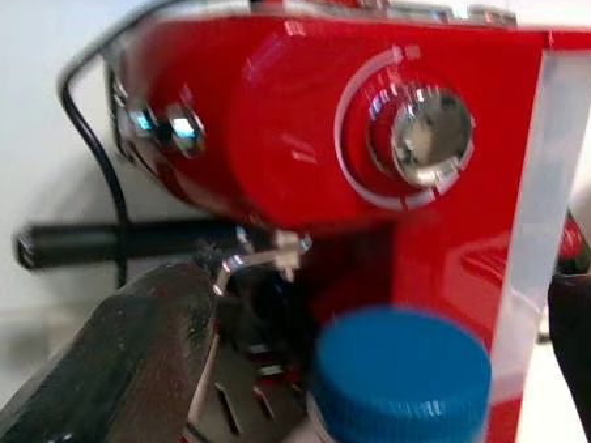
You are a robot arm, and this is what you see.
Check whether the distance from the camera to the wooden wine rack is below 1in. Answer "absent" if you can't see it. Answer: absent
